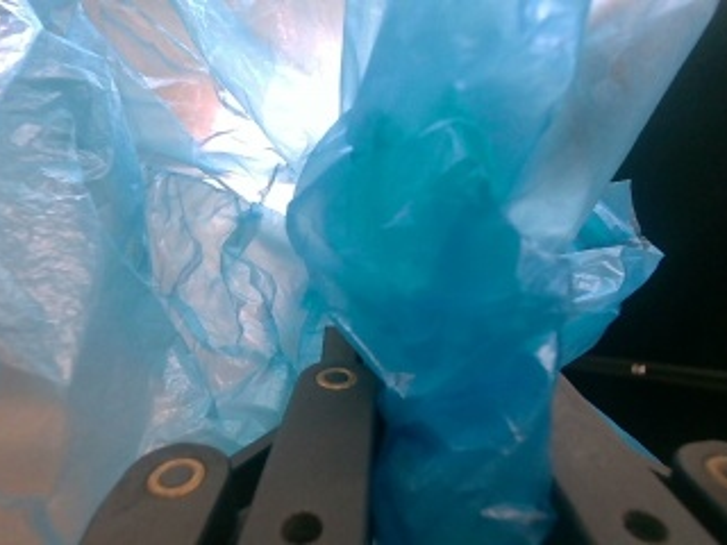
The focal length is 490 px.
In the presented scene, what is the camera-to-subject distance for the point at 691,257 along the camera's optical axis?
3.398 feet

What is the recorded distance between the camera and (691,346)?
1.090m

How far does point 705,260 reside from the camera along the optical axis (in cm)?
101.6

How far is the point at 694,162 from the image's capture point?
0.977 meters

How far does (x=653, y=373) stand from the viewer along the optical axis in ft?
3.757

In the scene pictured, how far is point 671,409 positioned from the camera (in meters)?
1.136

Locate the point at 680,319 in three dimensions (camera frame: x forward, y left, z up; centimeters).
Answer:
(109.4, -69.8, -10.3)

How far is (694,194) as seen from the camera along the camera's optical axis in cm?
99.4

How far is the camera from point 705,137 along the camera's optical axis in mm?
949

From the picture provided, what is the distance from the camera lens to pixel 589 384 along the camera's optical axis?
4.222 feet
